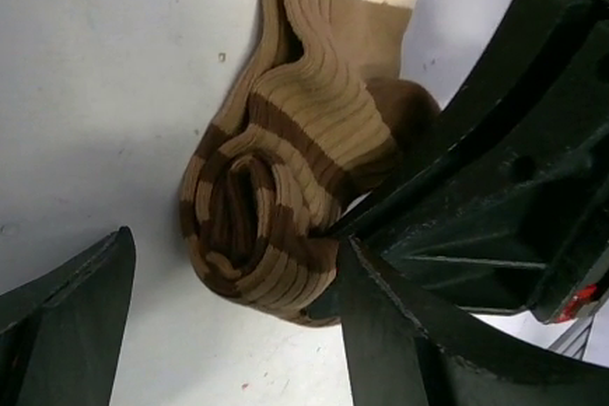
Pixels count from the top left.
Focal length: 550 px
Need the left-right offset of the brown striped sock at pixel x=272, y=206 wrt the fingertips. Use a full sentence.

The TCP must translate sideways to align with the brown striped sock at pixel x=272, y=206, by 11 millimetres to the right.

